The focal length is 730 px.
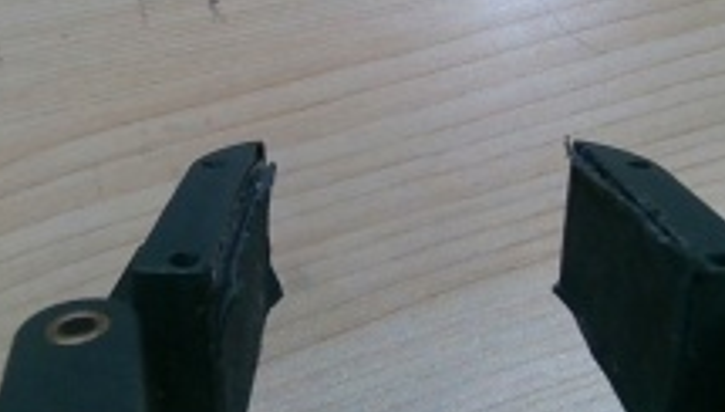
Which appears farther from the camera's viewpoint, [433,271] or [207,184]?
[433,271]

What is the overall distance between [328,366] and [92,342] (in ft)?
0.29

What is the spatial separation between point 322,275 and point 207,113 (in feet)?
0.19

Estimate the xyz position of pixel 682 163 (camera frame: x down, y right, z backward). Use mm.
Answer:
(-11, 80, -184)

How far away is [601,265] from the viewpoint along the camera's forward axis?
0.09 m

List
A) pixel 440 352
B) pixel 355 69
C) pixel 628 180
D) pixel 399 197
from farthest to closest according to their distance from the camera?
1. pixel 355 69
2. pixel 399 197
3. pixel 440 352
4. pixel 628 180

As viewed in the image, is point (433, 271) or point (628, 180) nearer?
point (628, 180)

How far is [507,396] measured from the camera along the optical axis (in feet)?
0.49

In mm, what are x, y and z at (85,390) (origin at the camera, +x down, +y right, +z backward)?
(15, -23, -61)

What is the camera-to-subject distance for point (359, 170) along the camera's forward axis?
181 mm

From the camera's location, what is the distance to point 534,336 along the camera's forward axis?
0.512ft

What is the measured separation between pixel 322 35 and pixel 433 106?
4.2cm

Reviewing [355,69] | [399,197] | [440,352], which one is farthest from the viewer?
[355,69]

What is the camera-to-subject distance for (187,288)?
73mm

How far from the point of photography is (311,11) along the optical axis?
217mm

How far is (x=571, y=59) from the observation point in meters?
0.21

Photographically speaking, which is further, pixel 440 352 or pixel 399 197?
pixel 399 197

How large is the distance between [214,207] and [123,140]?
0.11 meters

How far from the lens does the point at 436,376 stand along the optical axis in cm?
15.1

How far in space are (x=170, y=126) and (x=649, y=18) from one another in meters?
0.14

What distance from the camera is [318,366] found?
5.97 inches

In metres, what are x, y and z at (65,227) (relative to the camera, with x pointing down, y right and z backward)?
(0.005, -0.070, -0.171)
